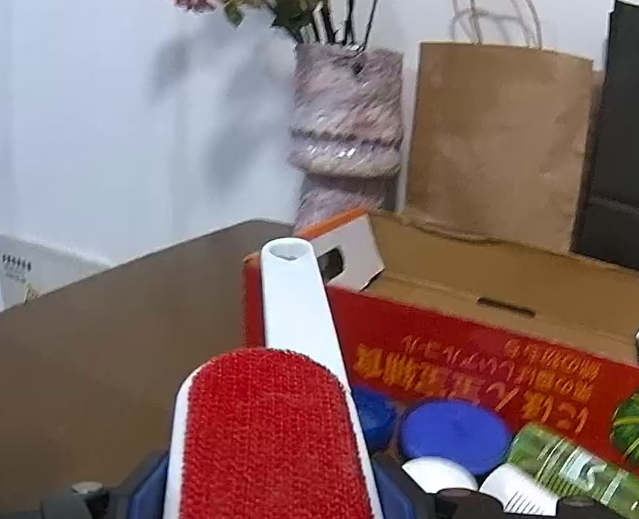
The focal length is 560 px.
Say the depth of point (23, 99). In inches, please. 41.5
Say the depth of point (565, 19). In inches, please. 22.4
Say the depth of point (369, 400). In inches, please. 12.8
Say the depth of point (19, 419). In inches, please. 11.9
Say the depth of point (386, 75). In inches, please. 23.6
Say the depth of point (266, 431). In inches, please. 5.1
